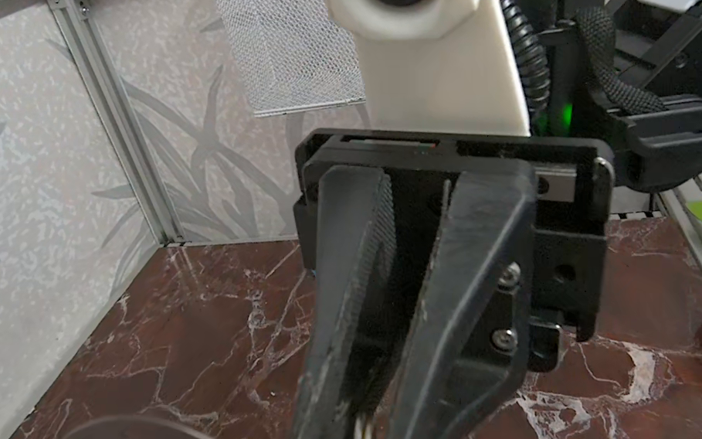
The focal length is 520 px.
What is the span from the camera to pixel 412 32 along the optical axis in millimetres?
128

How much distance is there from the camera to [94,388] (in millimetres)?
595

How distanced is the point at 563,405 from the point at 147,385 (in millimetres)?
422

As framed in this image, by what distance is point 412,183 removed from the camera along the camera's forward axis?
15.4cm

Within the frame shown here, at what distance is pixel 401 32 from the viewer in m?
0.129

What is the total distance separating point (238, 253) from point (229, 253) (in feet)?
0.046

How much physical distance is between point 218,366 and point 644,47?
49.7 centimetres

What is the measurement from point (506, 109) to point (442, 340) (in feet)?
0.247

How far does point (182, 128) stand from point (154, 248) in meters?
0.188

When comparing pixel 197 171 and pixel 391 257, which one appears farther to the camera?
pixel 197 171

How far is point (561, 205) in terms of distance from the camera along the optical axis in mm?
156

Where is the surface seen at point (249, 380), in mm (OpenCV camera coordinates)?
(-104, 154, 552)

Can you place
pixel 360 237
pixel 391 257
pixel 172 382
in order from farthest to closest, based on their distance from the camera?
pixel 172 382 → pixel 391 257 → pixel 360 237

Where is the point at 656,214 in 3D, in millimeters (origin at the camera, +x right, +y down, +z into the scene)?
(379, -7, 635)

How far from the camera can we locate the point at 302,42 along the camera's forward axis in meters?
0.612

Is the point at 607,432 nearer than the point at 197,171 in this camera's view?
Yes

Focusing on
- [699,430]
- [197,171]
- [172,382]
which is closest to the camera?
[699,430]

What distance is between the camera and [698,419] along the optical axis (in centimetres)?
41.3

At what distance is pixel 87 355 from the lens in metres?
0.643

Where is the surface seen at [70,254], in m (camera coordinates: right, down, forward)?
(-0.370, 0.041, 0.701)

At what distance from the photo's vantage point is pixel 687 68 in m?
0.215

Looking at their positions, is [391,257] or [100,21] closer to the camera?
[391,257]

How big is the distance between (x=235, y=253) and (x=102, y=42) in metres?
0.330
